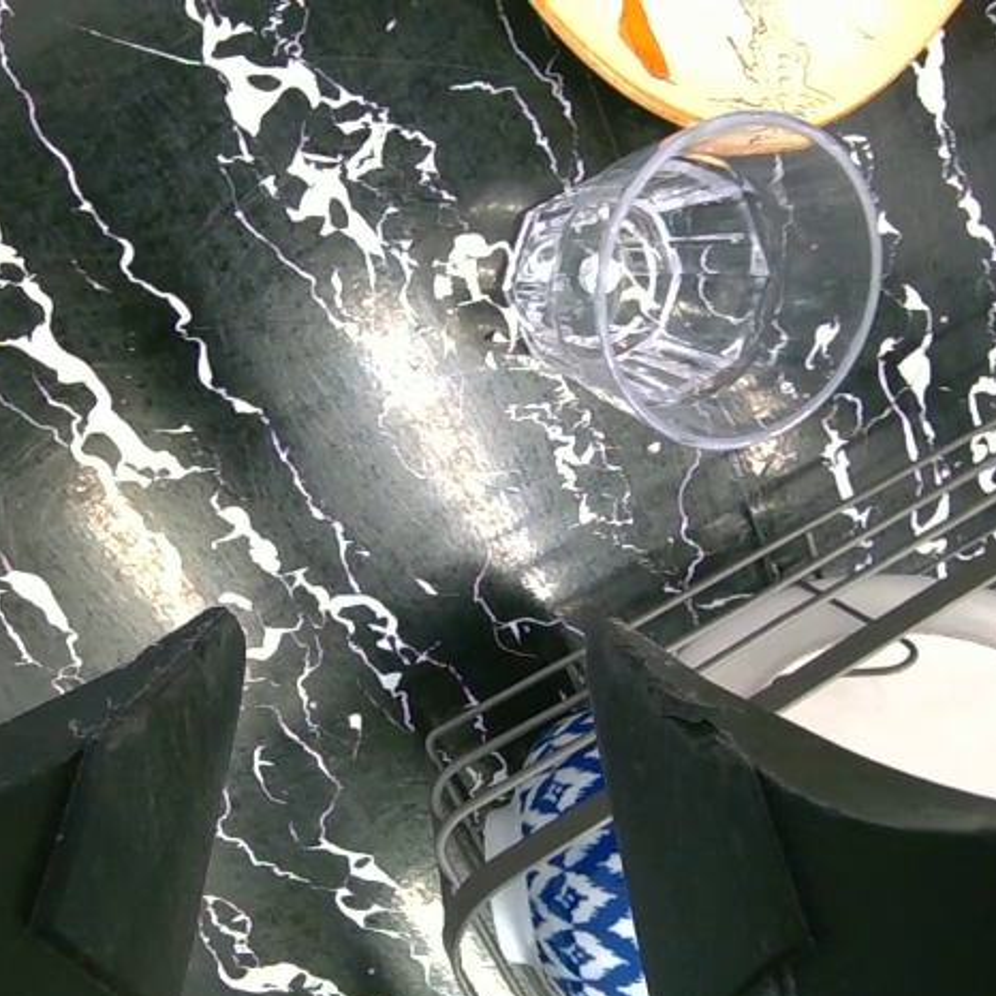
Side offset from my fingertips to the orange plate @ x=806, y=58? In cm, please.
12.7 centimeters right
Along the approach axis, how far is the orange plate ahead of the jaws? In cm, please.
approx. 21.4 centimeters
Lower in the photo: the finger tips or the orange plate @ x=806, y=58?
the finger tips
